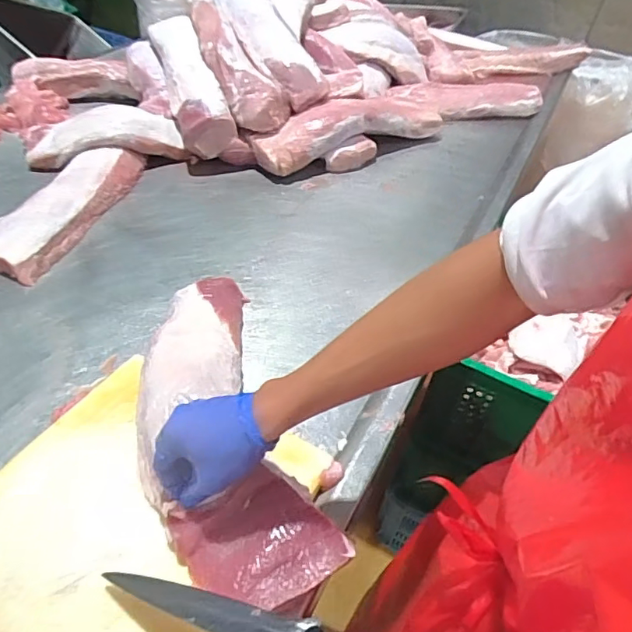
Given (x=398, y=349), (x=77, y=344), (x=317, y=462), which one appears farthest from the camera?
(x=77, y=344)

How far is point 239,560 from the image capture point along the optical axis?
1.600 ft

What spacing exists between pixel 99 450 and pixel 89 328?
0.24 m

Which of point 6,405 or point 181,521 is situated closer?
point 181,521

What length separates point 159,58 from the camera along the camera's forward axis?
1242mm

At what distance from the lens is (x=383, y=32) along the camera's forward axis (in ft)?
4.66

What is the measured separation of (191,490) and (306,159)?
2.622 ft

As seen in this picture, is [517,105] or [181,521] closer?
[181,521]

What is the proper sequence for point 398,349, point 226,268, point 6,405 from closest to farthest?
1. point 398,349
2. point 6,405
3. point 226,268

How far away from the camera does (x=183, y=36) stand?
1178 mm

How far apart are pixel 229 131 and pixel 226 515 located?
80.5cm

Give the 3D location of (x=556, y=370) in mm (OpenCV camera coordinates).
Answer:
(415, 95, 904)

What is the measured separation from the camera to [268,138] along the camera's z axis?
1105 mm

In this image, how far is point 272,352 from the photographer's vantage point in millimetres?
752

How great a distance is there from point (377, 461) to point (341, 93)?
2.944ft

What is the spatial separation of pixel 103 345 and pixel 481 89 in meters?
1.25

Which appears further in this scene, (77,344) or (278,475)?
(77,344)

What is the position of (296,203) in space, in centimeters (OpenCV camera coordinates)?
(-4.0, -22.6, 105.6)

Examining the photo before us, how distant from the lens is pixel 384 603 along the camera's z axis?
25.13 inches

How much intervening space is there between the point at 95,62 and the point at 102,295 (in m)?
0.80

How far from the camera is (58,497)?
21.82 inches

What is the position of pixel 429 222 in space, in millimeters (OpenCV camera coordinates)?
(225, -186, 1040)

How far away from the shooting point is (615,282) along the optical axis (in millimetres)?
329
